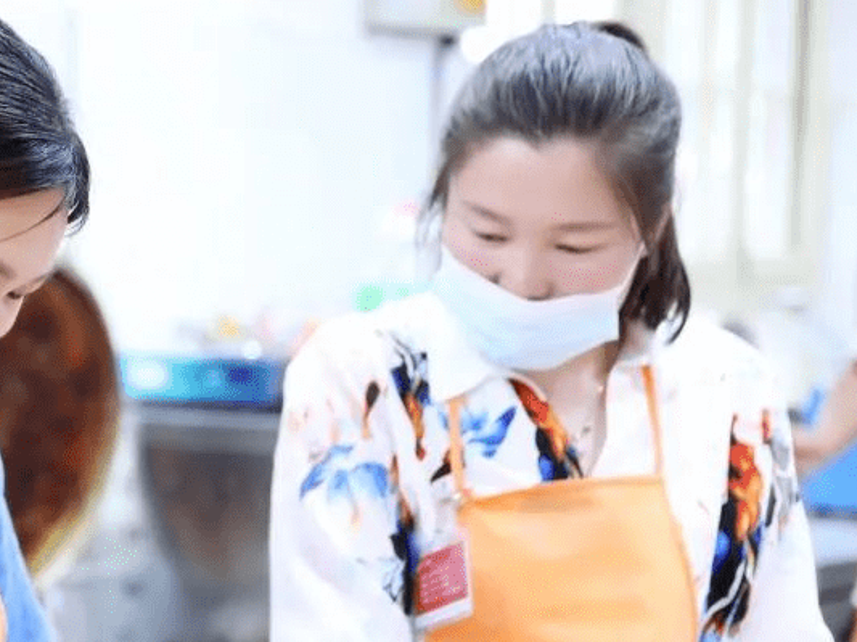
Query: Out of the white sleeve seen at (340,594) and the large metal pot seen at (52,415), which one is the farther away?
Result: the large metal pot
